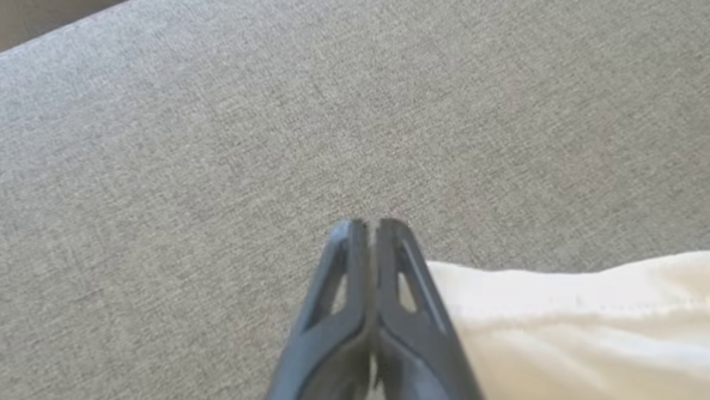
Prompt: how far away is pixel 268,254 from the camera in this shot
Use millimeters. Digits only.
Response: 153

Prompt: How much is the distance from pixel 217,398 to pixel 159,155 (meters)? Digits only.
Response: 0.067

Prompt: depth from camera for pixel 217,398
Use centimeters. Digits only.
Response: 14.1

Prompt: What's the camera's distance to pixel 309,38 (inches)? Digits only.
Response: 7.1

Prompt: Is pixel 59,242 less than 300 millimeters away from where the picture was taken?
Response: yes

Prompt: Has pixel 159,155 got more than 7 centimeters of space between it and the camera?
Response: yes

